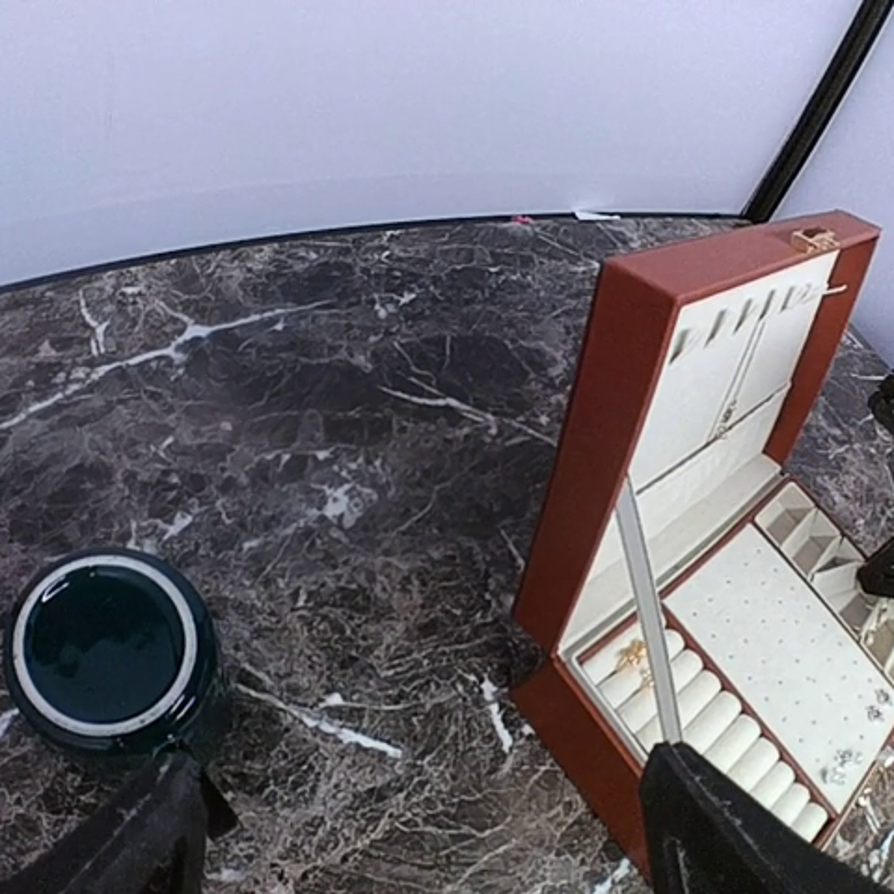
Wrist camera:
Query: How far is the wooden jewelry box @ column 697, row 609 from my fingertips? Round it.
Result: Estimated at 10 inches.
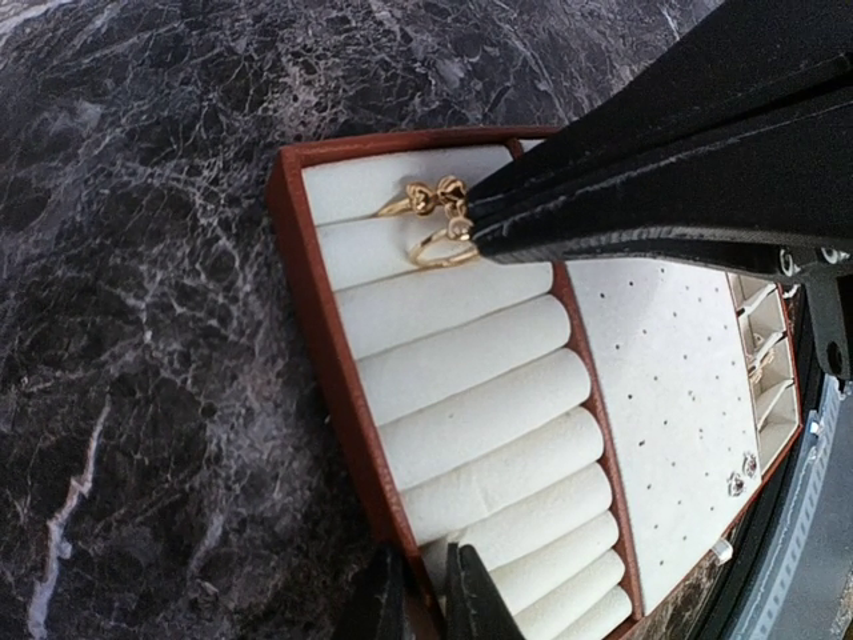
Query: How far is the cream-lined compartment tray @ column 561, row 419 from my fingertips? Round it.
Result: Estimated at 2 inches.
